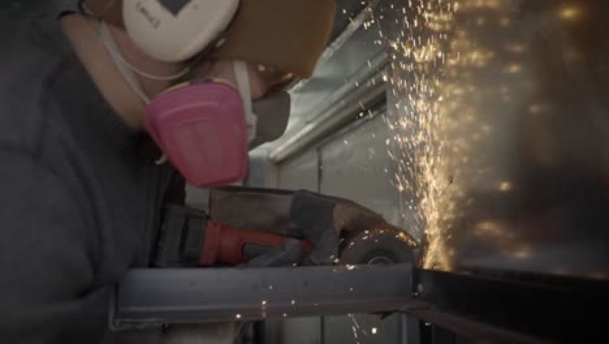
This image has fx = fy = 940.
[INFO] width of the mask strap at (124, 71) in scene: 9mm
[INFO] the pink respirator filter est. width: 91mm
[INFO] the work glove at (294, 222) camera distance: 1175mm
